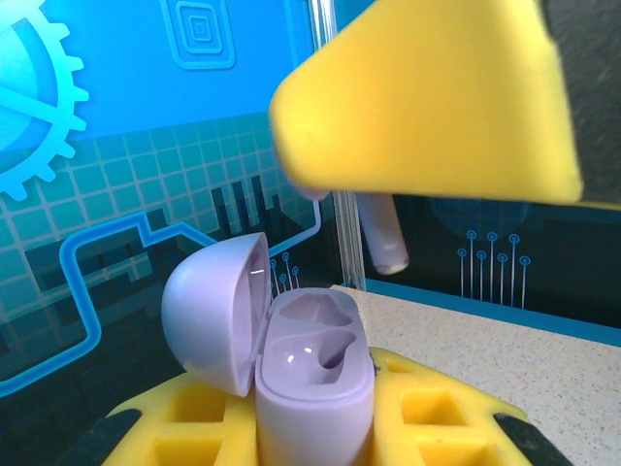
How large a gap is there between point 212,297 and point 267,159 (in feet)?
2.131

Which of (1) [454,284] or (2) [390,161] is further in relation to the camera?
(1) [454,284]

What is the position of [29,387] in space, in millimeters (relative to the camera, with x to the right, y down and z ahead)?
(-330, 183, 439)

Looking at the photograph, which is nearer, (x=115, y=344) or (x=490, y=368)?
(x=115, y=344)

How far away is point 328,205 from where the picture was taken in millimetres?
839

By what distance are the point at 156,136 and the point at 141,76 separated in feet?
0.264

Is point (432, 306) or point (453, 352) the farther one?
point (432, 306)

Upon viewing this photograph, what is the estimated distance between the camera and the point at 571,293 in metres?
0.629

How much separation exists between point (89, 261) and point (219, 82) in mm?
333

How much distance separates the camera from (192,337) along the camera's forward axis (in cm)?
6.1

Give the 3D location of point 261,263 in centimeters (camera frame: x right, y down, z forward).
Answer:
(-1.1, 0.7, 8.8)

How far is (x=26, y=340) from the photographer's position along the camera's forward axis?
1.422 feet

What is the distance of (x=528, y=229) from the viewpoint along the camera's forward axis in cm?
64.1

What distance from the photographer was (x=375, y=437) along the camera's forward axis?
6.5 centimetres

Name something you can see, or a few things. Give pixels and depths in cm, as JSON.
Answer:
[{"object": "pale earbud", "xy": [382, 233], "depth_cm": 6.4}]

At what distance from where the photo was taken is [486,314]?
0.694 m

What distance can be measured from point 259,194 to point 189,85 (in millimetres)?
214

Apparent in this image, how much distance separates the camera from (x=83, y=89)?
1.503ft
